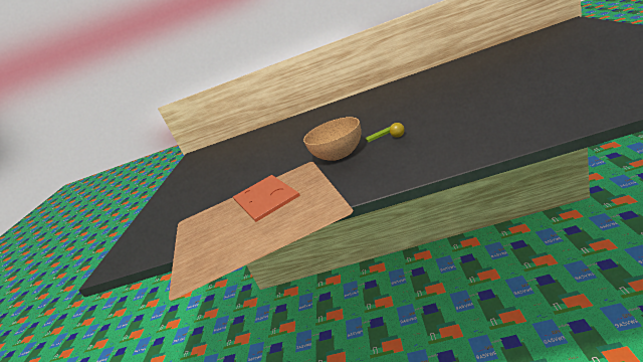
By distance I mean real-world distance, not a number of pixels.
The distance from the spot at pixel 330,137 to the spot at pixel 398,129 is 23 cm.
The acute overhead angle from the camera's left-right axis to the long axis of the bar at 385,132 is 17°.
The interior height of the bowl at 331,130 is 7 cm.
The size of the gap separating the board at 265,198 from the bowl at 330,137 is 12 cm.
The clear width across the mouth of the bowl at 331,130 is 17 cm.
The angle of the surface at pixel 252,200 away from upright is 90°.
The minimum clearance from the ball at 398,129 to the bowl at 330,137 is 8 cm.
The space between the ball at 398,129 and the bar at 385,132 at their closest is 4 cm.
